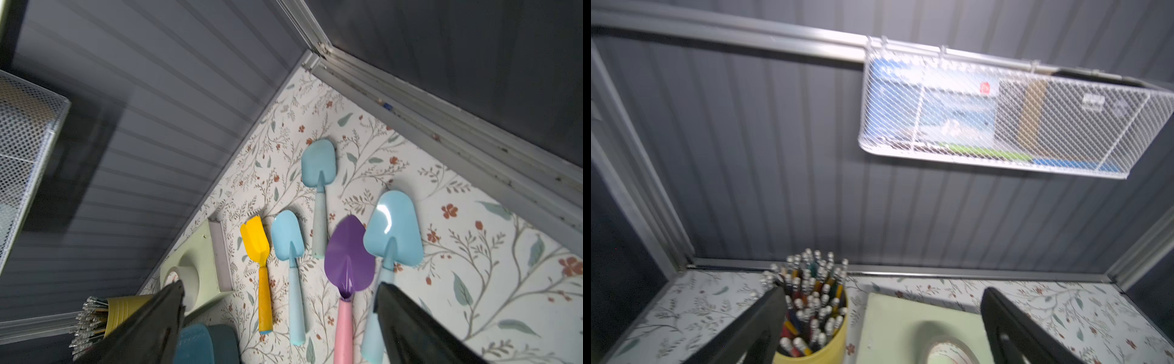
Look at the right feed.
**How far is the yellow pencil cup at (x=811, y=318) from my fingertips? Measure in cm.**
21.1 centimetres

